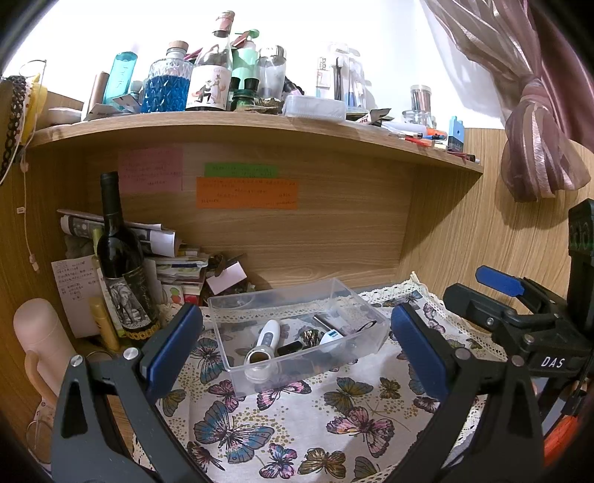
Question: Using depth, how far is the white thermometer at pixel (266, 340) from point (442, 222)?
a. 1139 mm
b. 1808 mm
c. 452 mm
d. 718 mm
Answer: c

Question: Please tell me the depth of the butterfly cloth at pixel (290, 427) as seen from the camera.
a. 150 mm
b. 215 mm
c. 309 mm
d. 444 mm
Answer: b

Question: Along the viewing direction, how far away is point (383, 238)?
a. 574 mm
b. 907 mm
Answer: a

